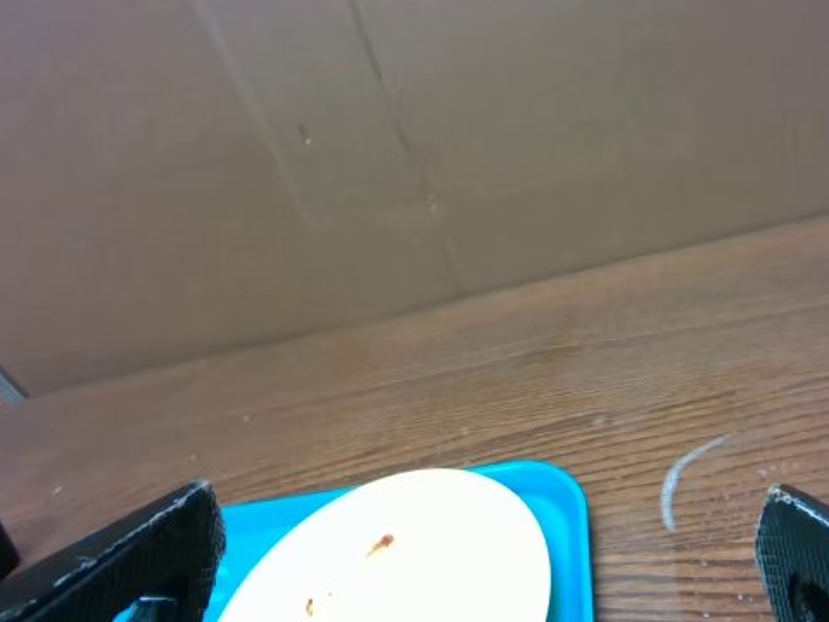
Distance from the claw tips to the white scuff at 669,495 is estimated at 0.252 meters.
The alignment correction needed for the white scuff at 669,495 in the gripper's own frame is 0.101 meters to the right and 0.154 meters down.
